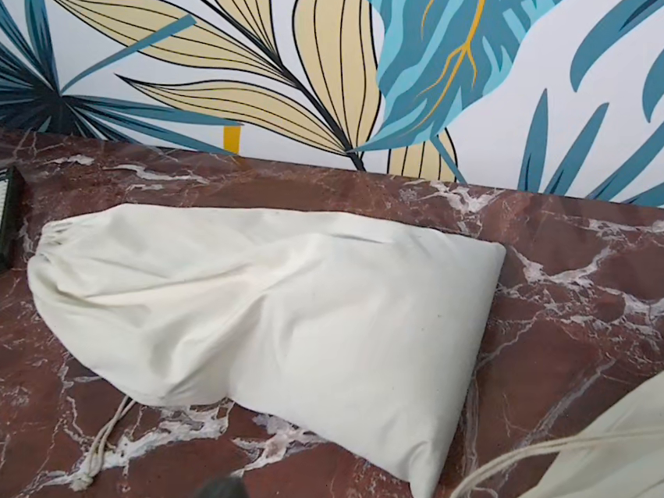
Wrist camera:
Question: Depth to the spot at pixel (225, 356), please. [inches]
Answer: 13.4in

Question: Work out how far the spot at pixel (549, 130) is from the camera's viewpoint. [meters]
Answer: 0.456m

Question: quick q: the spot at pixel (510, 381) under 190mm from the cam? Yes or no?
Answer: no

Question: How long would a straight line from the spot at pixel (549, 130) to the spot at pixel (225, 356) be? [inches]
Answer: 12.9in

